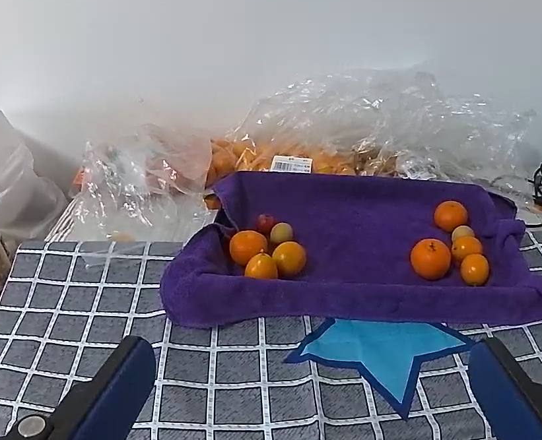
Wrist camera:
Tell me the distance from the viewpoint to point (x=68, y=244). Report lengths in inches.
17.0 in from the camera.
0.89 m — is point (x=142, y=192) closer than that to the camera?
yes
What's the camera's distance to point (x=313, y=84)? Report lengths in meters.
Close to 0.538 m.
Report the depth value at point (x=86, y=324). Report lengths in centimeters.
35.3 cm, roughly.
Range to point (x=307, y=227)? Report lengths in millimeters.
It's about 469 mm away.
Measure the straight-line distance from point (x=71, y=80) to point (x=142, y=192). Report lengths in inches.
Close to 11.6 in.
